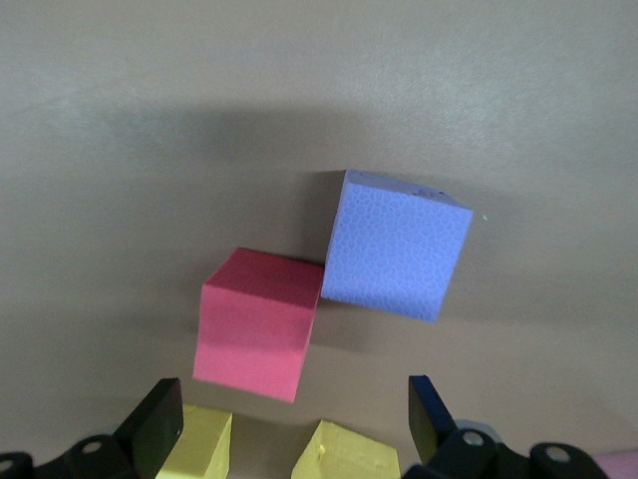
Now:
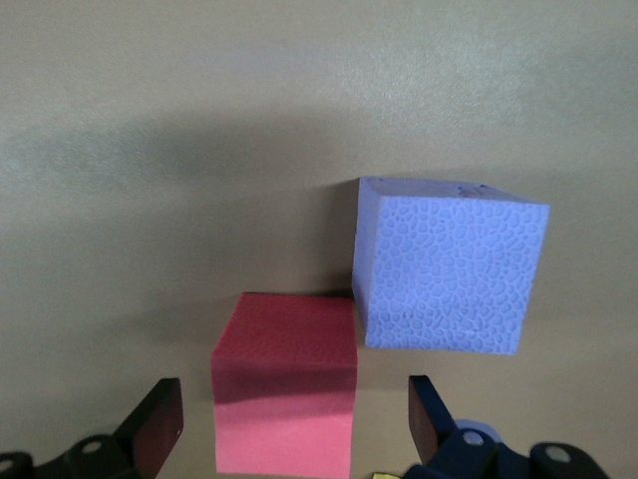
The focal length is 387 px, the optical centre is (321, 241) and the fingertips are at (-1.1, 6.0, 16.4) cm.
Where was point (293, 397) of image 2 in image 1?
[260, 327]
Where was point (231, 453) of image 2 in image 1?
[206, 364]
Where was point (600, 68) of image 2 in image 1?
[551, 115]
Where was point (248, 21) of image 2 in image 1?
[278, 31]
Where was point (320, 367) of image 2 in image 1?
[284, 307]
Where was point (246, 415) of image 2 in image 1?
[222, 336]
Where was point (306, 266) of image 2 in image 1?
[291, 235]
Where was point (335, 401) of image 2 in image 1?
[292, 336]
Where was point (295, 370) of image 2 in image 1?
[264, 306]
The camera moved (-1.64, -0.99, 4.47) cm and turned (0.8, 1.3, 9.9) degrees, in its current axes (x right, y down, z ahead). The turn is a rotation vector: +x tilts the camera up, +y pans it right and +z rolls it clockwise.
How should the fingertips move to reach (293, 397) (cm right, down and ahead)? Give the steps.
Match in image 1: (260, 327)
Lens distortion: small
With the camera's turn undone = (260, 327) rotated by (-0.8, -1.3, -9.9) degrees = (267, 343)
Parallax in y = 343 - 397 = -54 px
Pixels from centre = 343 - 241 = 102 px
Depth = (focal length * move down - pixels from centre * move ahead) / parallax = (387 * (-0.99) - 102 * 4.47) / (-54) = (-383.13 - 455.94) / (-54) = -839.07 / (-54) = 15.5 cm
Right of the camera = (x - centre x) * depth / focal length = (293 - 321) * 15.5 / 387 = -1.1 cm
Down from the camera = (y - centre y) * depth / focal length = (397 - 241) * 15.5 / 387 = 6.2 cm
From the fingertips = (right, down, depth) - fingertips = (-1.1, 6.2, 15.5) - (-1.1, 6.0, 16.4) = (0.0, 0.2, -0.9) cm
Between the fingers? yes
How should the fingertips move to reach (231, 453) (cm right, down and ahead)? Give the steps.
Match in image 1: (206, 364)
Lens distortion: small
With the camera's turn undone = (206, 364) rotated by (-0.8, -1.3, -9.9) degrees = (219, 390)
Parallax in y = 390 - 453 = -63 px
Pixels from centre = 390 - 241 = 149 px
Depth = (focal length * move down - pixels from centre * move ahead) / parallax = (387 * (-0.99) - 149 * 4.47) / (-63) = (-383.13 - 666.03) / (-63) = -1049.16 / (-63) = 16.7 cm
Right of the camera ≈ -3.9 cm
Down from the camera ≈ 9.3 cm
From the fingertips = (right, down, depth) - fingertips = (-3.9, 9.3, 16.7) - (-1.1, 6.0, 16.4) = (-2.8, 3.3, 0.3) cm
Between the fingers? no
